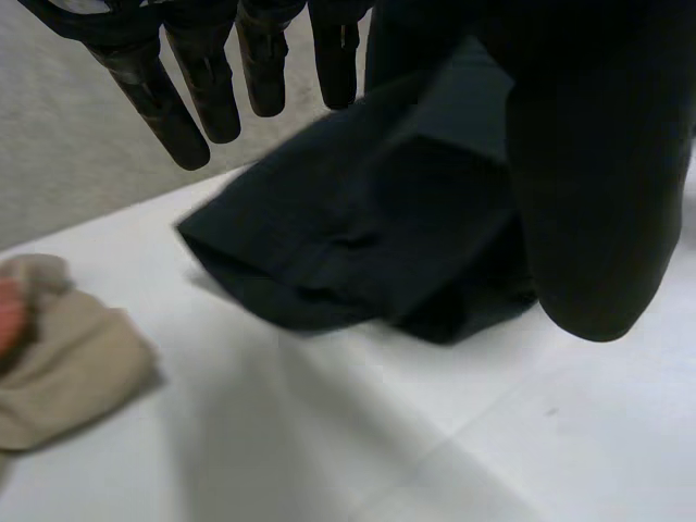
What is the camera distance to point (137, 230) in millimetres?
484

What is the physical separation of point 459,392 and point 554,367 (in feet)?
0.151

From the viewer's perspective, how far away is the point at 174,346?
0.266 m

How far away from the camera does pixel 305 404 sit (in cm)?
20.8

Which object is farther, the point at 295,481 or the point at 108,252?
the point at 108,252

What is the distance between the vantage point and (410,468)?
0.554 ft

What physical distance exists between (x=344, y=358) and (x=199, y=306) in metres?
0.130

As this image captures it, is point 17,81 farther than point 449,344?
Yes

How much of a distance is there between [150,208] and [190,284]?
0.869ft

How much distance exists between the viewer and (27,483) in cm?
19.0

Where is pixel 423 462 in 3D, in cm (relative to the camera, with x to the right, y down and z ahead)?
(3.0, 7.9, 17.0)

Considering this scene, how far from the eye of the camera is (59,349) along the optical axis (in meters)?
0.245

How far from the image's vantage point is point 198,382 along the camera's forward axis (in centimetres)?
23.3

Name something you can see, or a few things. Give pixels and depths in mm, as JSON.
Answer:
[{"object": "beige cloth", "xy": [66, 359], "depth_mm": 239}]

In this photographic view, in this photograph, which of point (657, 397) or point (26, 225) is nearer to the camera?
point (657, 397)

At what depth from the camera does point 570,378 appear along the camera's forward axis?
0.625ft

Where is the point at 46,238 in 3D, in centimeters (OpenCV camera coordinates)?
(-37.4, -3.2, 52.2)

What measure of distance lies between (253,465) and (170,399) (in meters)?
0.069
